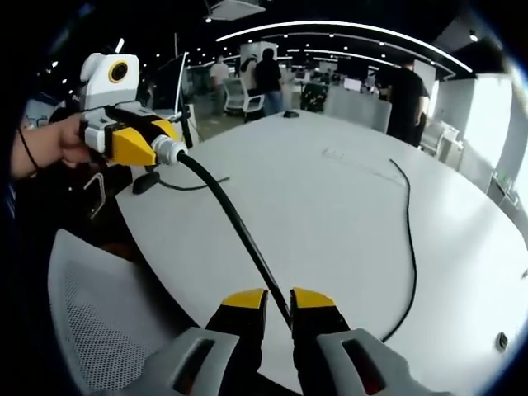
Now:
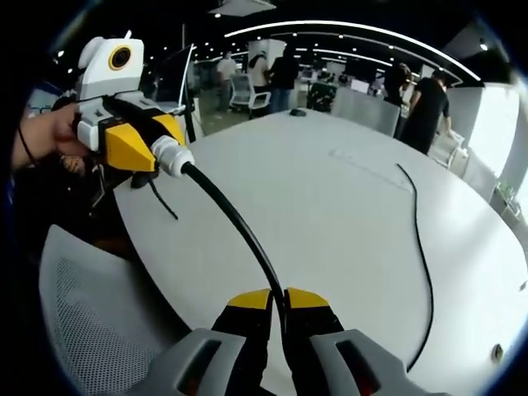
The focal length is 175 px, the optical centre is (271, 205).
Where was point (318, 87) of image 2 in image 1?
[311, 88]
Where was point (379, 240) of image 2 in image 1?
[373, 232]
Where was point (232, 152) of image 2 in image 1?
[228, 155]
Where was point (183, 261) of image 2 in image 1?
[186, 260]
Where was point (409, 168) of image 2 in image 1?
[403, 163]
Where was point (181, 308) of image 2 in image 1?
[185, 303]
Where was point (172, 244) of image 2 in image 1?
[175, 245]
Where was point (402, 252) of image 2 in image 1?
[395, 243]
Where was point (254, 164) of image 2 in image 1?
[250, 166]
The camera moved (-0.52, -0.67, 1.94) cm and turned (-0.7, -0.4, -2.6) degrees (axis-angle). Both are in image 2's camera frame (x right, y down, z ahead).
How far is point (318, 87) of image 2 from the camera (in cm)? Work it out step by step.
Same point in image 1: (311, 88)
Lens distortion: too large to triangulate
Estimated depth ≈ 223.4 cm
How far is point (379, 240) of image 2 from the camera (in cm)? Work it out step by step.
Same point in image 1: (373, 232)
Lens distortion: too large to triangulate
Estimated depth ≈ 28.9 cm
